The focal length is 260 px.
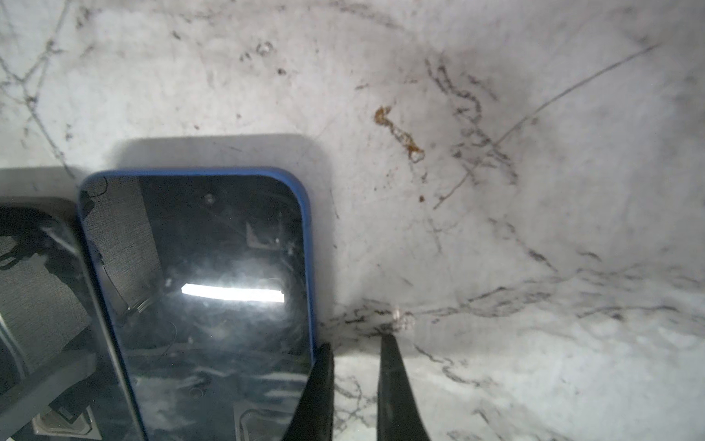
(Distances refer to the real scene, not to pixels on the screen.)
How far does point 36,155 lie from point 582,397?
208 mm

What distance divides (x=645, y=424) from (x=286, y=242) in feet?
0.48

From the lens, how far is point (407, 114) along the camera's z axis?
0.08m

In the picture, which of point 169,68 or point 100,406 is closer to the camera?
point 169,68

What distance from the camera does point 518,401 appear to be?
0.349 ft

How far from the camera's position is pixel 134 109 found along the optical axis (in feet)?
0.25

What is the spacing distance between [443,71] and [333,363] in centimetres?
8.9

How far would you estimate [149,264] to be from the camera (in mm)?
81

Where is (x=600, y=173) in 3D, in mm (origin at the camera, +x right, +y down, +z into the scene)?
(72, -13, 80)

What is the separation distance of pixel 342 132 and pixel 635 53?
0.259ft

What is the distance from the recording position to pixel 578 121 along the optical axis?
76 millimetres

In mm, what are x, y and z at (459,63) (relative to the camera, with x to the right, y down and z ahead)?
(29, -40, 72)

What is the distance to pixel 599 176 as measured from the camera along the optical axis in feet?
0.26

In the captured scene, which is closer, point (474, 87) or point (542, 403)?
point (474, 87)

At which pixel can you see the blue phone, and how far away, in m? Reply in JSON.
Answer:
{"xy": [202, 288], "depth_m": 0.084}

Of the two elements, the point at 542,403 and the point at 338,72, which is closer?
the point at 338,72

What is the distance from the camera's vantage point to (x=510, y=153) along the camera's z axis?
0.08m

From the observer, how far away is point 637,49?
0.231 feet
